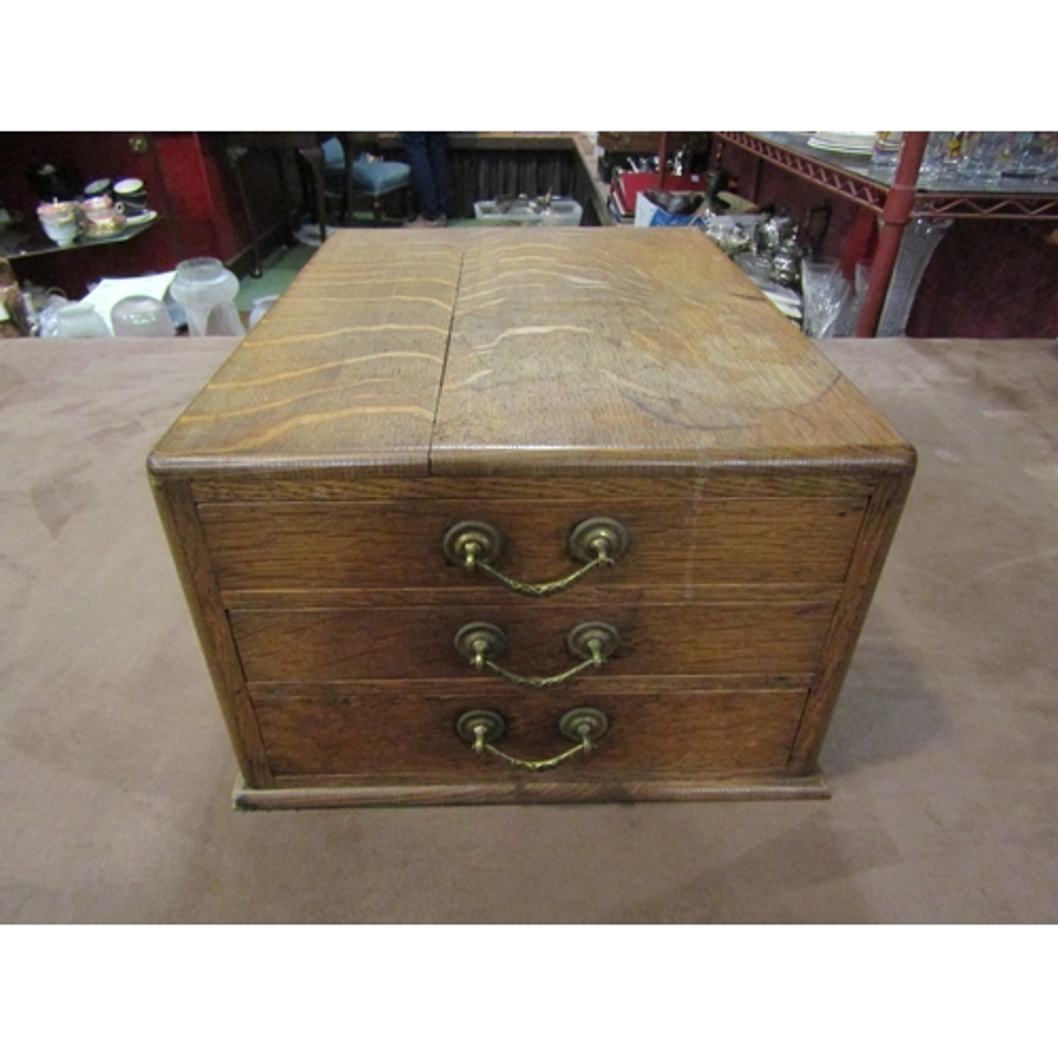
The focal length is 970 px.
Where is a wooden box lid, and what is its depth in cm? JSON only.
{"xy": [525, 367], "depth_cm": 55.4}
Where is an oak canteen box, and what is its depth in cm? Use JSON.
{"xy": [530, 527], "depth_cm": 48.5}
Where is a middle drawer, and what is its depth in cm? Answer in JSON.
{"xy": [530, 640], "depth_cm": 52.7}
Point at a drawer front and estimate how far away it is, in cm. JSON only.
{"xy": [530, 542], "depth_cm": 48.9}
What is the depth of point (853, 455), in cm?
47.2
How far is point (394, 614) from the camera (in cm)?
51.4
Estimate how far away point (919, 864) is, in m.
0.555
